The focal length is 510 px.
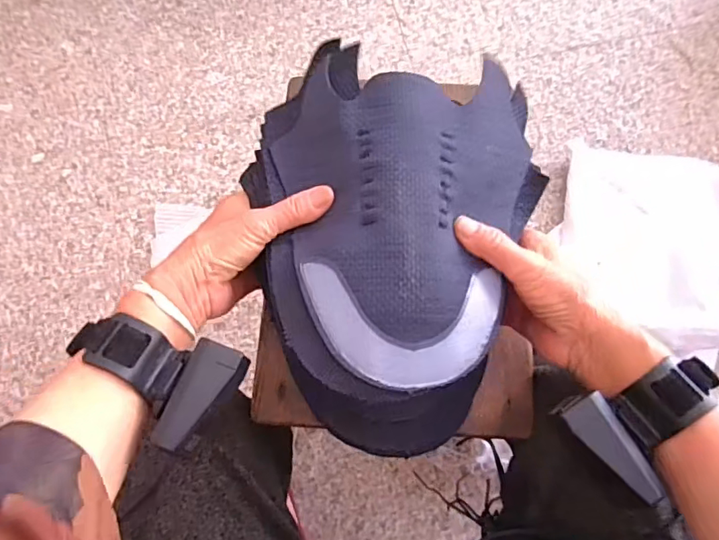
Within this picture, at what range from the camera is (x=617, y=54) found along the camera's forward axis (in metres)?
1.004

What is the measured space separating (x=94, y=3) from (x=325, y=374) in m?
1.038

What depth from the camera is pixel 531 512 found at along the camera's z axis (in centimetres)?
39.4

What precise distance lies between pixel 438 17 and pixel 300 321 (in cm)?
89.9

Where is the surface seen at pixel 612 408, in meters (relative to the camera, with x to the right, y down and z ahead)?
(0.155, 0.085, 0.315)

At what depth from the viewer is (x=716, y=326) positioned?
28.35 inches

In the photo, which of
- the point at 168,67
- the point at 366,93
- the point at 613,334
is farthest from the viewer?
the point at 168,67

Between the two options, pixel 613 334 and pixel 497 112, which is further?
pixel 497 112

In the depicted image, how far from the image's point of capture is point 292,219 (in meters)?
0.358

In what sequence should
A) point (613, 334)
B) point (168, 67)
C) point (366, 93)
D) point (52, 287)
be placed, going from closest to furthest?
point (613, 334), point (366, 93), point (52, 287), point (168, 67)

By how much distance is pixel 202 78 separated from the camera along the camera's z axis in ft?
3.202

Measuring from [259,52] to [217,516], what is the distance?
2.861 feet

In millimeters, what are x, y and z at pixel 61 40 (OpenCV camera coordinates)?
(-575, -442, 986)

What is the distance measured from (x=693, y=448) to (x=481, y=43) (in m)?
0.895

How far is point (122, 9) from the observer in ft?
3.321

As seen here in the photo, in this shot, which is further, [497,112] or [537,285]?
[497,112]

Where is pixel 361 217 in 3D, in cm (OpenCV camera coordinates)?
(0.1, -3.5, 34.6)

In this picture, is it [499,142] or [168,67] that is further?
[168,67]

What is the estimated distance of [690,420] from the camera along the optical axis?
29.7 cm

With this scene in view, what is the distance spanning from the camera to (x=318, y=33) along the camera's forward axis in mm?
1007

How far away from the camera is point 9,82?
952 mm

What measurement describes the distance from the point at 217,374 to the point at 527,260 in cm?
21.2

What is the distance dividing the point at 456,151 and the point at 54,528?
1.052 feet
